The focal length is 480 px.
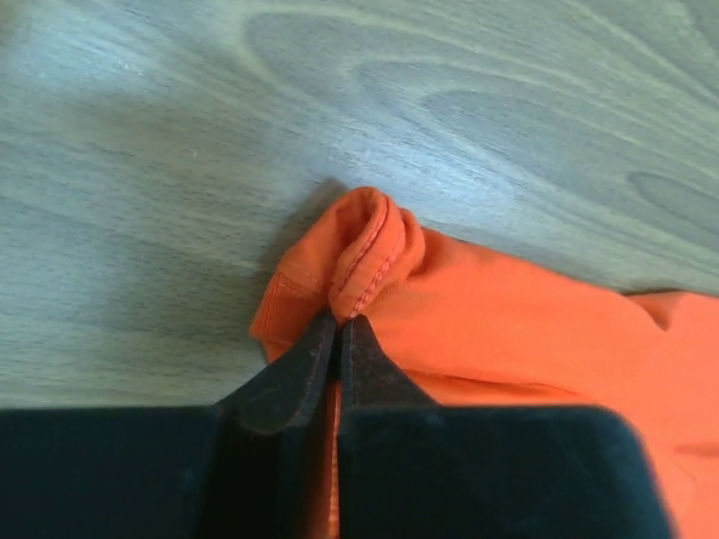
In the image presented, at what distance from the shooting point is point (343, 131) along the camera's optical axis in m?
0.142

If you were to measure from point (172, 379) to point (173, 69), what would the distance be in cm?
8.9

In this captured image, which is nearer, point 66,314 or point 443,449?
point 443,449

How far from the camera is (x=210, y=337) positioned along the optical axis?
0.477 ft

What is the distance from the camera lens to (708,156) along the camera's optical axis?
0.197 meters

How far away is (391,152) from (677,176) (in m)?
0.130

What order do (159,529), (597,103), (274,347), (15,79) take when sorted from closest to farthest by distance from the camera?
(159,529), (15,79), (274,347), (597,103)

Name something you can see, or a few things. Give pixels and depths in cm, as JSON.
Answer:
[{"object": "orange t-shirt", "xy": [479, 317], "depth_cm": 16.7}]

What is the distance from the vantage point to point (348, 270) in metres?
0.135

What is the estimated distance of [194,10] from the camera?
12.0 cm

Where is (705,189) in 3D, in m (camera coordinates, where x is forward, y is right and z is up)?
(0.202, 0.149, 0.035)

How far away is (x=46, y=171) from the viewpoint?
0.390 ft

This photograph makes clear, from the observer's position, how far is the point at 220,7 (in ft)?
0.399

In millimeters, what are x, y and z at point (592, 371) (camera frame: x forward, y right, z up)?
(199, 99, -43)

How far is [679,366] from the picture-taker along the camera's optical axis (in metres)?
0.219

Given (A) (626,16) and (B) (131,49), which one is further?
(A) (626,16)

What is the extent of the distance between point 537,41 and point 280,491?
0.519 ft
